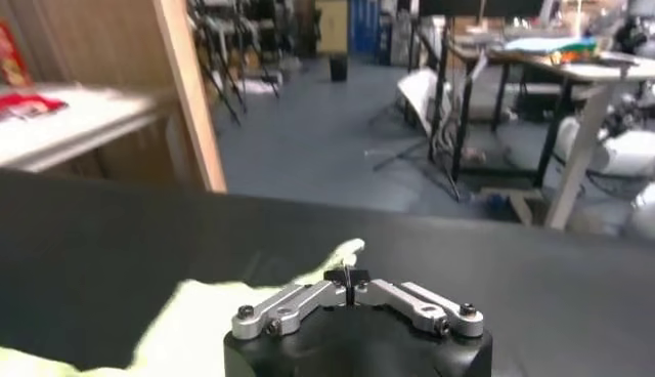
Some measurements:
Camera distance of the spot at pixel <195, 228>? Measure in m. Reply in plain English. Relative to the camera, the spot at pixel <195, 228> sits at a depth of 0.37 metres.
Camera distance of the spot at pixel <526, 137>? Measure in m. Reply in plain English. Relative to the camera, the spot at pixel <526, 137> sits at a depth of 2.77 metres.
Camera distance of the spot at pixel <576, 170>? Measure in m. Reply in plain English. Relative to the camera, the spot at pixel <576, 170> sits at a depth of 1.29 metres.
